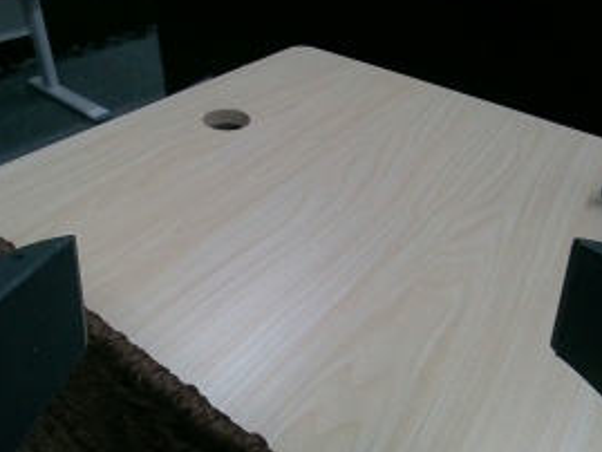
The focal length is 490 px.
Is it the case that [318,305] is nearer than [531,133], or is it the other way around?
[318,305]

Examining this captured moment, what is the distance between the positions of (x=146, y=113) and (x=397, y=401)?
38.6 cm

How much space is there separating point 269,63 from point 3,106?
5.642 ft

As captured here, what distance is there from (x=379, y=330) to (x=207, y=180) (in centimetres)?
20.1

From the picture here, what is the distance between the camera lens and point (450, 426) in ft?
0.86

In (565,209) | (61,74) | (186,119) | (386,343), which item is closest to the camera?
(386,343)

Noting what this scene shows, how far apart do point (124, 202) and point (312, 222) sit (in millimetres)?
152

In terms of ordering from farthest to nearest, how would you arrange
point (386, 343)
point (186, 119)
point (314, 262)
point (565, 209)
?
point (186, 119) → point (565, 209) → point (314, 262) → point (386, 343)

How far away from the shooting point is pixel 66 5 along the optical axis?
223.2 cm

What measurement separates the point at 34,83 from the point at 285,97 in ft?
6.17

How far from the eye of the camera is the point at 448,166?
1.537 feet

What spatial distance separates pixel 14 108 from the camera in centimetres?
187.2

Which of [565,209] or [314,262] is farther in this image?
[565,209]

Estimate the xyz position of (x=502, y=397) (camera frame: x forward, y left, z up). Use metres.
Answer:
(0.279, -0.113, -0.096)

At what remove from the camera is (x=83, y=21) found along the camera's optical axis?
2.34 meters

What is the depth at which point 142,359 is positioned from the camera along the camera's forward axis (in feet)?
0.45

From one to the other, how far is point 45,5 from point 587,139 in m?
2.38

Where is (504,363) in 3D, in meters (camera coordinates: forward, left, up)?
(0.296, -0.121, -0.082)

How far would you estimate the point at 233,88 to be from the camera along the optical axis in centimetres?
57.0

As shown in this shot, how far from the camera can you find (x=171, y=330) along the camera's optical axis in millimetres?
293

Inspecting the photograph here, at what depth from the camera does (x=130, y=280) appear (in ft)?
1.05

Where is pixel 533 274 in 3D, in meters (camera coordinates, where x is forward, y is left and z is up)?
(0.361, -0.168, -0.035)

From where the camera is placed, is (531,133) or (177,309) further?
(531,133)
